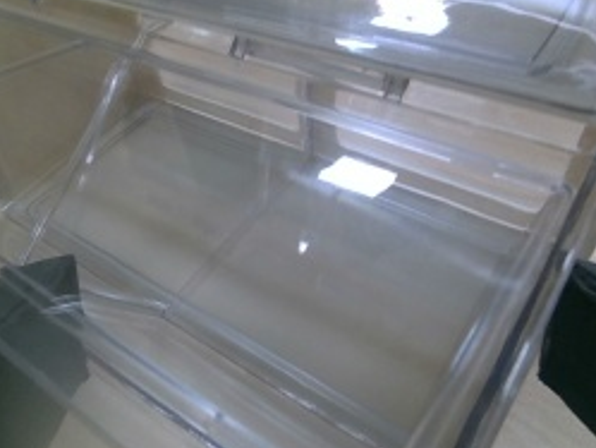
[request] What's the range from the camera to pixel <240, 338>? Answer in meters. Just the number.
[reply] 0.219
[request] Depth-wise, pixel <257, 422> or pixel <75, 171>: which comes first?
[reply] pixel <257, 422>
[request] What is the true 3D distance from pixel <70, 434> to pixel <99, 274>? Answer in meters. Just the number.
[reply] 0.079
